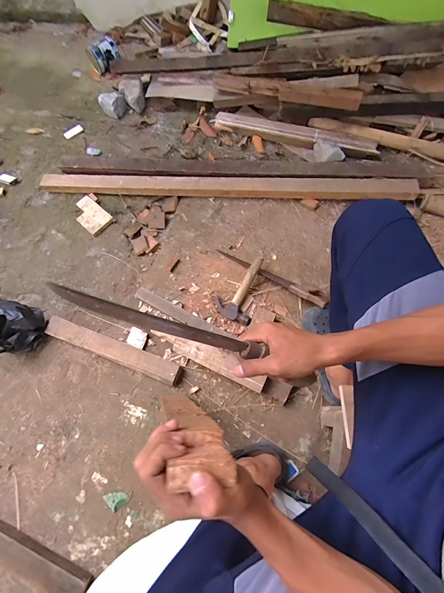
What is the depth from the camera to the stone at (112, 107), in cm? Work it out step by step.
Edge pixels: (99, 105), (127, 105)
True span across the line of sight ≈ 12.1 cm
Span in pixels = 127 - 99 = 28 px
Focal length ≈ 280 px
Depth = focal length · true span / span in pixels = 280 · 12.1 / 28 = 121.0 cm
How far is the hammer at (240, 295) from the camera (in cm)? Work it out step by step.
Edge pixels: (258, 257), (244, 326)
True span across the line of sight ≈ 21.6 cm
Span in pixels = √((258 - 244)² + (326 - 257)²) = 70 px
Depth = focal length · true span / span in pixels = 280 · 21.6 / 70 = 86.4 cm
